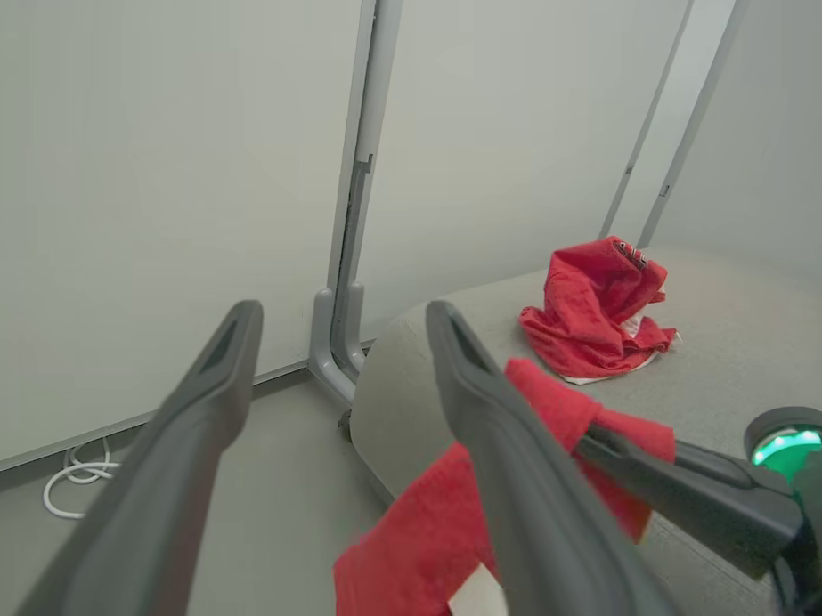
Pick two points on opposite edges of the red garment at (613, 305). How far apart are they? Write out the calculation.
True span ≈ 16.0 cm
Opposite edges: (523, 328), (663, 293)
Span in pixels = √((663 - 523)² + (328 - 293)²) = 144 px
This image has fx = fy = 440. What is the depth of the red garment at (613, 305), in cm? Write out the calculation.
Distance = focal length · true span / span in pixels = 440 · 16.0 / 144 = 48.9 cm
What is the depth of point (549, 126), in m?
1.023
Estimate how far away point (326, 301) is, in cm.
84.8
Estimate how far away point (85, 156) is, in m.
0.508
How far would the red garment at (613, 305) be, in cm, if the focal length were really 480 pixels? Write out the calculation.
Distance = focal length · true span / span in pixels = 480 · 16.0 / 144 = 53.3 cm
